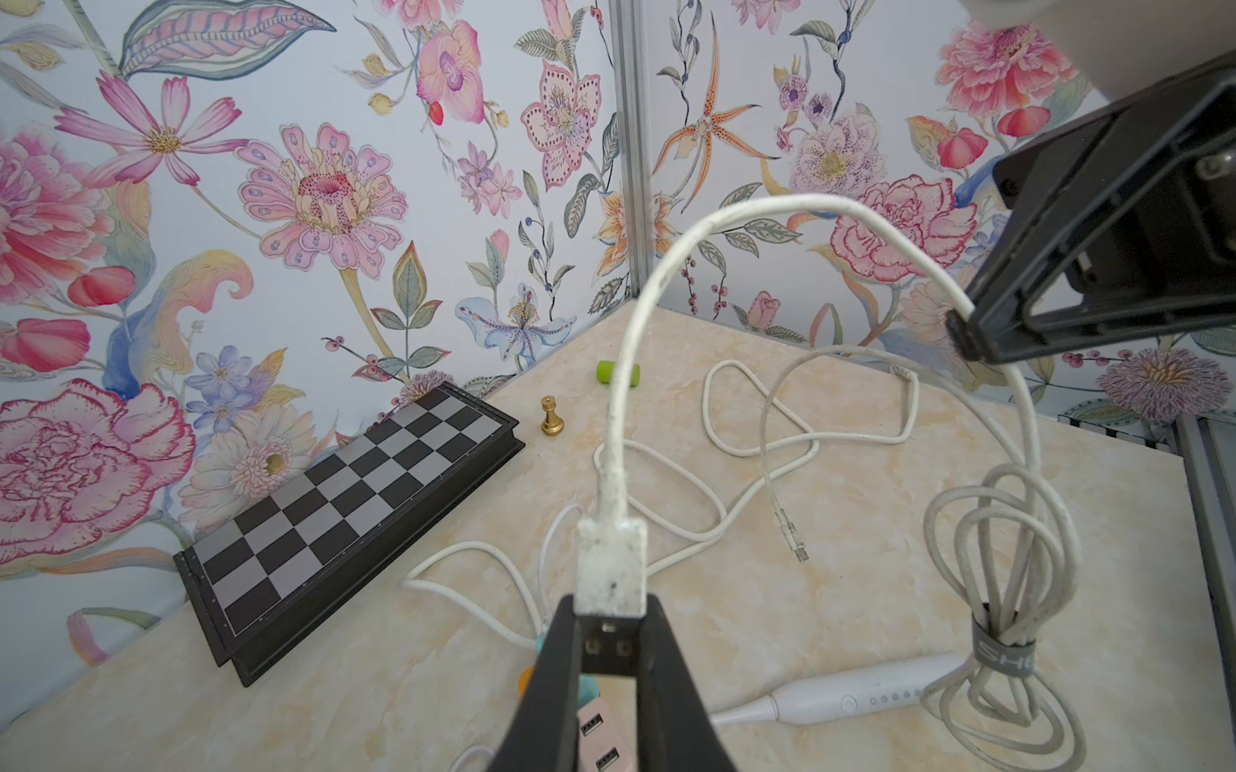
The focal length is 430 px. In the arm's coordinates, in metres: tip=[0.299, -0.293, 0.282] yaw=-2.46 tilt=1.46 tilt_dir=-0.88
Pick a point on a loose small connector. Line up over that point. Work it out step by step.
Loose small connector: at (792, 542)
Going straight down, the gripper lands at: (612, 621)
Gap right in the picture ≈ 0.142 m
Gap up in the picture ≈ 0.205 m
Picture right, in the arm's axes = (cos(yaw), sin(yaw)) = (cos(-2.46), sin(-2.46)) = (-0.777, -0.630)
Picture up, in the arm's axes = (-sin(yaw), cos(yaw)) = (0.630, -0.777)
Move = gap right · picture right + gap up · picture up = 0.142 · (-0.777, -0.630) + 0.205 · (0.630, -0.777) = (0.019, -0.249) m
New position = tip + move = (0.299, -0.293) + (0.019, -0.249) = (0.318, -0.542) m
Length of the move = √(0.019² + (-0.249)²) = 0.250 m
Lined up already (within 0.02 m)? 0.250 ≥ 0.02, so no
